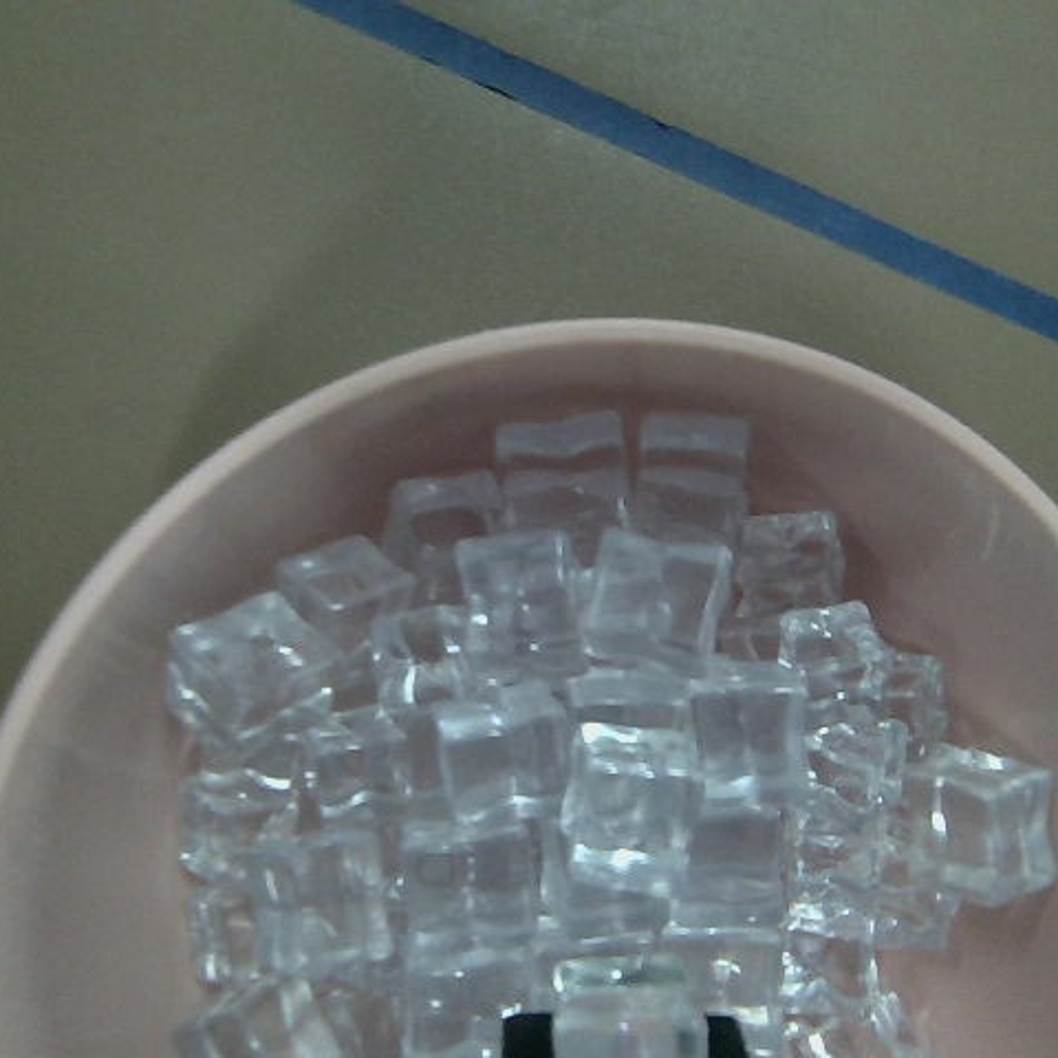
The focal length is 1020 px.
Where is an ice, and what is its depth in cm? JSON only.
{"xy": [655, 605], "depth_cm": 19.1}
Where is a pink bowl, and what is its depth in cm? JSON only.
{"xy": [69, 948], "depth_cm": 17.5}
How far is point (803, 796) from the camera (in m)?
0.203
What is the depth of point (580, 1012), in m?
0.142
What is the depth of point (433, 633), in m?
0.196
